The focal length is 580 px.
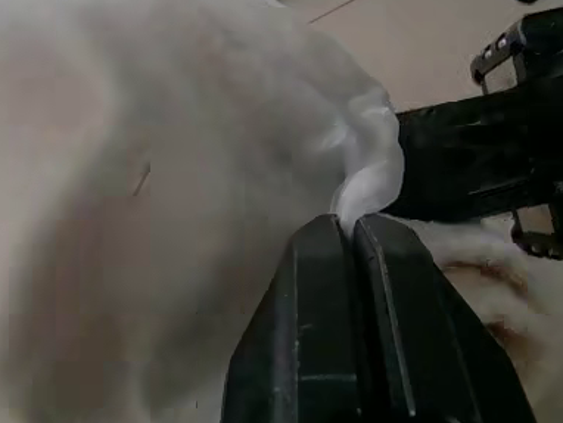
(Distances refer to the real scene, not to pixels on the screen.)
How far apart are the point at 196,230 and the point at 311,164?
3.1 cm

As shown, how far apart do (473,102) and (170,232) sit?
0.258 ft

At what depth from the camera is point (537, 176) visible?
13.0cm

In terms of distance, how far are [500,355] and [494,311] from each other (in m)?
0.076

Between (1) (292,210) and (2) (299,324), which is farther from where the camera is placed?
(1) (292,210)

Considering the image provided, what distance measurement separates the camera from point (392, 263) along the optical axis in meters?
0.074

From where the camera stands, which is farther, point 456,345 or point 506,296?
point 506,296

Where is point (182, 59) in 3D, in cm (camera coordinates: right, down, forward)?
(-1.8, -2.8, 10.6)

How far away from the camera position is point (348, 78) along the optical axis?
12.8 centimetres

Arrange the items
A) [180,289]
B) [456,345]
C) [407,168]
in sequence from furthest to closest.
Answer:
[407,168], [180,289], [456,345]

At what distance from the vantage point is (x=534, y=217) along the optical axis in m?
0.140

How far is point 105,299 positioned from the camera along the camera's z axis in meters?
0.083

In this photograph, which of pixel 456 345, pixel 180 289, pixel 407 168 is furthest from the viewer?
pixel 407 168

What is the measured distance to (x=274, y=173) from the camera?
0.108m

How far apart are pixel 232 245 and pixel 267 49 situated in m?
0.045

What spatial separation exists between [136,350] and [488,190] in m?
0.084

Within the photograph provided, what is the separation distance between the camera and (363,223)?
0.288 ft

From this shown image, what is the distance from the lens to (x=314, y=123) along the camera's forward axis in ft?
0.382

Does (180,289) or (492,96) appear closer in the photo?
(180,289)

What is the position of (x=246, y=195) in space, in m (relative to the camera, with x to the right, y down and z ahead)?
(-0.006, -0.003, 0.102)

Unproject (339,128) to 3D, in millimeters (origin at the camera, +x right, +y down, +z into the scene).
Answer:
(12, -17, 117)

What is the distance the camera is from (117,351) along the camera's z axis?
83 millimetres
